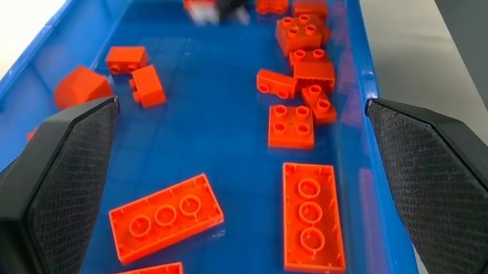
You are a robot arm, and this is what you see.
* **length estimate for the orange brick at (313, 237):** 2.4 in
